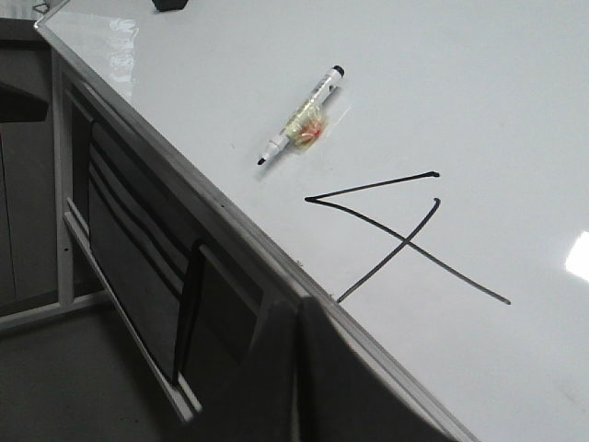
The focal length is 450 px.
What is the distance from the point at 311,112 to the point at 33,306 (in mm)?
1206

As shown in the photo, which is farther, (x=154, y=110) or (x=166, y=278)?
(x=166, y=278)

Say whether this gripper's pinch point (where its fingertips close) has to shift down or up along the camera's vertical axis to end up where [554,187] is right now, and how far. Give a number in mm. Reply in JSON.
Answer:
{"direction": "up", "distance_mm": 50}

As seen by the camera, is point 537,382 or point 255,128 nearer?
point 537,382

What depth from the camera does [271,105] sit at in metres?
0.51

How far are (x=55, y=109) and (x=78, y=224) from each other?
28.4 cm

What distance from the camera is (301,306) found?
0.11m

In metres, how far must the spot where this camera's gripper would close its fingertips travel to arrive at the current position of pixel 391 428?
0.06

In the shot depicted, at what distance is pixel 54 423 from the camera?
114.5cm

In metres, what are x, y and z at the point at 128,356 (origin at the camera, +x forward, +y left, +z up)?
(1.347, 0.504, -0.431)

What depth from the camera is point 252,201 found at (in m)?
0.45

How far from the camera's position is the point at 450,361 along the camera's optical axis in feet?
1.03

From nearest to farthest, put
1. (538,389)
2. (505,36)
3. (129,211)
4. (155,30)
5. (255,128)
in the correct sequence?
(538,389), (505,36), (255,128), (155,30), (129,211)

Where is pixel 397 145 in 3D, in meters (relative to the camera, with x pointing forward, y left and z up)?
(0.421, -0.092, 0.061)

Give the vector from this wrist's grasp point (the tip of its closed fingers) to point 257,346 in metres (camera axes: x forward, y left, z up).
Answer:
(-0.029, 0.009, 0.005)

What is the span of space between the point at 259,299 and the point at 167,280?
247 millimetres

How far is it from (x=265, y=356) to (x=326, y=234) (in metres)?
0.32

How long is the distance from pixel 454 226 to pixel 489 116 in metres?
0.11

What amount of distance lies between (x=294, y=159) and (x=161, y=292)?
385 mm

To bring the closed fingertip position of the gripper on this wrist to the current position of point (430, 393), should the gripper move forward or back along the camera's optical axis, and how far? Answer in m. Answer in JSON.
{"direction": "forward", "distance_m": 0.190}

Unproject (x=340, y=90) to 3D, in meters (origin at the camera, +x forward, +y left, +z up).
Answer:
(0.484, -0.046, 0.130)

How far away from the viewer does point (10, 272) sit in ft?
3.94

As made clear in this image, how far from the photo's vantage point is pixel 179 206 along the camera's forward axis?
622 millimetres

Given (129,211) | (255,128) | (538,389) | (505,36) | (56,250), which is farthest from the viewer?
(56,250)

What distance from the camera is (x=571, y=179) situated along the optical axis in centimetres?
34.5

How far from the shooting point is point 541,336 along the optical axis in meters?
0.30

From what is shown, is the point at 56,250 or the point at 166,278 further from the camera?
the point at 56,250
